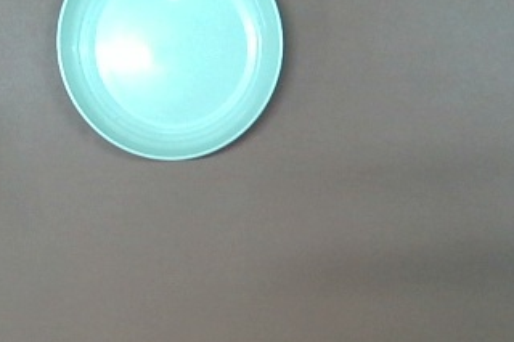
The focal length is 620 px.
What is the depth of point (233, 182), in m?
0.594
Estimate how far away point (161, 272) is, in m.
0.614
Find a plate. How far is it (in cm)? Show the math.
Position in the image: (171, 34)
Opposite edges: (57, 43), (281, 43)
Apparent size = 281 − 57 = 224 px
Actual size ≈ 19.8 cm
Distance = focal length × actual size / apparent size = 620 × 19.8 / 224 = 54.8 cm
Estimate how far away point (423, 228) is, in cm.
60.2
